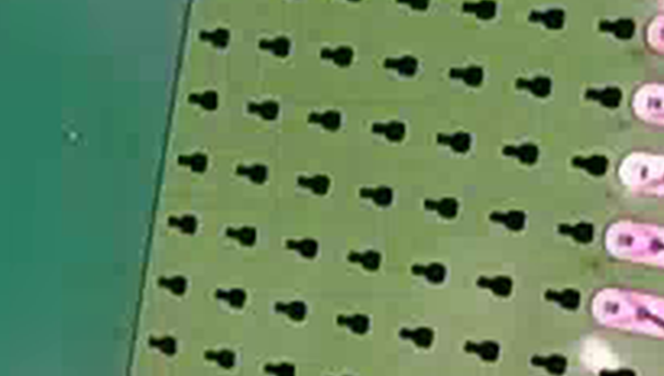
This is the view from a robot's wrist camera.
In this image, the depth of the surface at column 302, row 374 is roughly 0.52 m.
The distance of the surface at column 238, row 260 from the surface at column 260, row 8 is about 0.19 m.
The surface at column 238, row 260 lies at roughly 0.53 m from the camera.
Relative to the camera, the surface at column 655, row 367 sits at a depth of 0.47 m.
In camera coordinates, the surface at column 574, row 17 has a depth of 0.49 m.
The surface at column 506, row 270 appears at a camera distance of 0.49 m.
